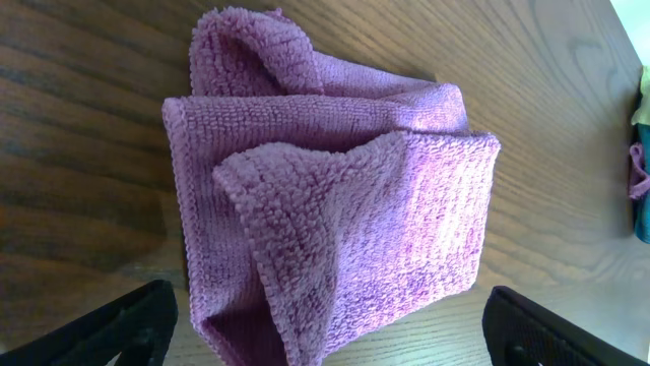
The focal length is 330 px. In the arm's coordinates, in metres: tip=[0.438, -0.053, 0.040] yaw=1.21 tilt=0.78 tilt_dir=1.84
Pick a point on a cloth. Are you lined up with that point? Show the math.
Cloth: at (335, 166)
Going straight down, the gripper lands at: (324, 300)
Error right in the picture ≈ 0.003 m
Error up in the picture ≈ 0.038 m
Picture right, in the arm's axes = (cos(yaw), sin(yaw)) = (cos(1.21), sin(1.21)) = (0.353, 0.936)
Picture up, in the arm's axes = (-sin(yaw), cos(yaw)) = (-0.936, 0.353)
Move = error right × picture right + error up × picture up = 0.003 × (0.353, 0.936) + 0.038 × (-0.936, 0.353) = (-0.035, 0.016) m
Goal = tip + move = (0.438, -0.053) + (-0.035, 0.016) = (0.403, -0.037) m
Length of the move = √((-0.035)² + 0.016²) = 0.038 m
Lined up (within 0.02 m)? 0.038 ≥ 0.02, so no
